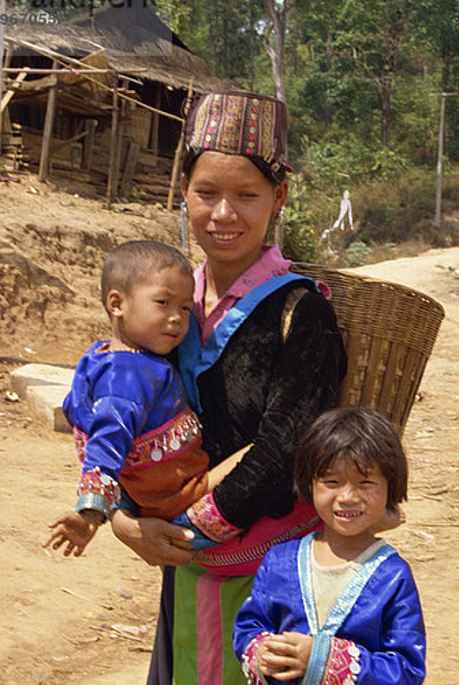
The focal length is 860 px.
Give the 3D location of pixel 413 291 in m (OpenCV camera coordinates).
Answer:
(0.43, -0.12, 2.03)

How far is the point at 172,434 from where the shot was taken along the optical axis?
1866 millimetres

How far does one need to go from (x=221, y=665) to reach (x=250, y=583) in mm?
210

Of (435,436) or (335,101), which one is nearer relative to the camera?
(435,436)

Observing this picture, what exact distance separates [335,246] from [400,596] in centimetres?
2865

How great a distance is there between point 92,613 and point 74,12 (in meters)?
23.9

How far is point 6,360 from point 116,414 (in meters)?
7.69

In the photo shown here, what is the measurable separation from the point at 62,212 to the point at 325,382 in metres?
12.6

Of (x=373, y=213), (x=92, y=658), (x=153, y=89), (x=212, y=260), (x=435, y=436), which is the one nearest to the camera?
(x=212, y=260)

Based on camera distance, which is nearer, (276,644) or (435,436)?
(276,644)

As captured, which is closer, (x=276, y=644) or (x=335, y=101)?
(x=276, y=644)

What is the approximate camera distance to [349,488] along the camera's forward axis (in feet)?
5.74

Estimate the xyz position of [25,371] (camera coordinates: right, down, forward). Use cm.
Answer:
(-198, 28, 835)

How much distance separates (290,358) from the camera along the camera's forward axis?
71.0 inches

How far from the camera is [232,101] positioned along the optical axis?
1953 millimetres

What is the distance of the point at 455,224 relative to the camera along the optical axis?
107 ft

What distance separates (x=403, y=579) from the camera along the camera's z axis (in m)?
1.72

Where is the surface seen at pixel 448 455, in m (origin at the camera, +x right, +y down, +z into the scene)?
(2.00, 1.03, 7.76)

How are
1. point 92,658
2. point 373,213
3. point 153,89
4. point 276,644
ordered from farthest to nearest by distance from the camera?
point 373,213 > point 153,89 > point 92,658 > point 276,644

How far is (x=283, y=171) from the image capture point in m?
2.03

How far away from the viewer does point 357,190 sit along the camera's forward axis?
112 feet

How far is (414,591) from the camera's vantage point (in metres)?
1.71

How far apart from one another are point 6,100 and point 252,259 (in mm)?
14408
